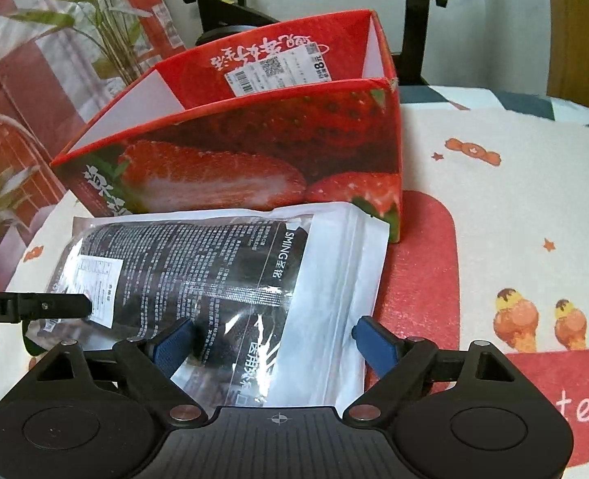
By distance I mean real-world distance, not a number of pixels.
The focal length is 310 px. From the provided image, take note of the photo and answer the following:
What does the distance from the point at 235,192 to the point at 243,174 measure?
20 mm

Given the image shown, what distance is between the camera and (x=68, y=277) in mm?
203

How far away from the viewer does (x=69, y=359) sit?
0.071 m

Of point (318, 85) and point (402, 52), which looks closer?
point (318, 85)

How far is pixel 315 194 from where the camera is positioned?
0.634 feet

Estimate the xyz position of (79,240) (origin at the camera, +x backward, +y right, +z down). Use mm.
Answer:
(-218, -186, -1)

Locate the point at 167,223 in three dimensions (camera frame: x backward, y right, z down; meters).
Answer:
(-0.197, -0.087, -0.011)

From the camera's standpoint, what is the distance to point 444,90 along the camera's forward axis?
0.354 m

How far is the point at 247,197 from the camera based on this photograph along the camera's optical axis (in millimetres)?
208

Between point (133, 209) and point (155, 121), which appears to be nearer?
point (155, 121)

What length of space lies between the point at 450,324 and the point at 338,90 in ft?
0.494

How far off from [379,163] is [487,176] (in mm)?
147

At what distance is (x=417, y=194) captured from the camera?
0.242m

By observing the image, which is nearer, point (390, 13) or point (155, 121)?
point (155, 121)

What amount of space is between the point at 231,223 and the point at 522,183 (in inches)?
9.90

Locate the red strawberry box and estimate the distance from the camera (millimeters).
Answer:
(257, 158), 178 millimeters

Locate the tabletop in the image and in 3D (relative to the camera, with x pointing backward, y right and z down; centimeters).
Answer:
(494, 219), at (-20.4, 15.9, -1.7)

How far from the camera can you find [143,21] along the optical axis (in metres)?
0.542

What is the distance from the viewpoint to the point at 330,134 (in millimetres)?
154
